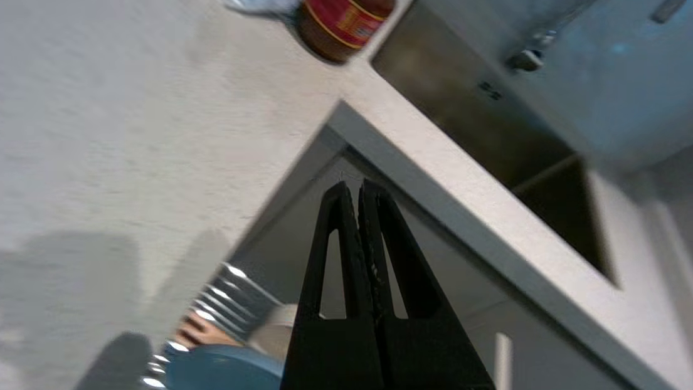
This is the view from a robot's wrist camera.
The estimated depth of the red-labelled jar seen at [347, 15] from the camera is 42 centimetres.
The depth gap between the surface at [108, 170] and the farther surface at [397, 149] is 21 centimetres.
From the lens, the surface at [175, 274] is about 23 centimetres away.
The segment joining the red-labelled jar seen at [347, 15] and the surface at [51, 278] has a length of 35 centimetres.
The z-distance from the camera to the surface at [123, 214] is 24 centimetres.
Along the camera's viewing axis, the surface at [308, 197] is 54 centimetres out.
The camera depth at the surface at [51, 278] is 20 centimetres.
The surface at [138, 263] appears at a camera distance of 22 centimetres.
